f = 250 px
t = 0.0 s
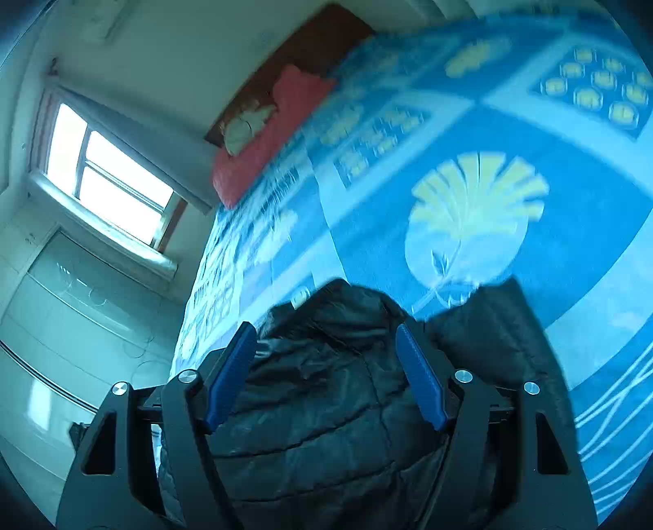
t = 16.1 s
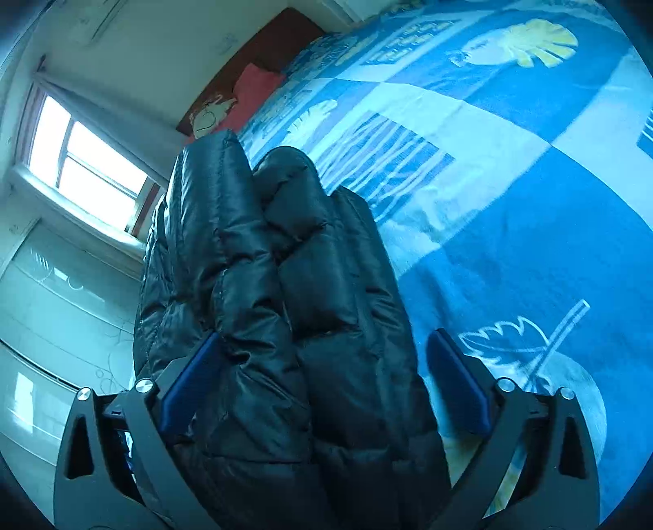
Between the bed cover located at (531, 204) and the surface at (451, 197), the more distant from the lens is the surface at (451, 197).
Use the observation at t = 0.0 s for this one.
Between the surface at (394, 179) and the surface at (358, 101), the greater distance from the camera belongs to the surface at (358, 101).
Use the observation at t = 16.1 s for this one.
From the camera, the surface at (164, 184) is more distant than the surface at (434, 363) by 1434 mm.
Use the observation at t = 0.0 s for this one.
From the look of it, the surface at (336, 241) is 293 mm from the camera.
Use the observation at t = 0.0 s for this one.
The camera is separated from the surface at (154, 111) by 1105 mm.
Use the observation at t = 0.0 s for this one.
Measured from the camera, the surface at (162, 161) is 1242 mm away.
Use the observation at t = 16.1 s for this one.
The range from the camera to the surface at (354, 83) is 303 mm.
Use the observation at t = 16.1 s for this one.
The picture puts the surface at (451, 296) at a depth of 101 mm.
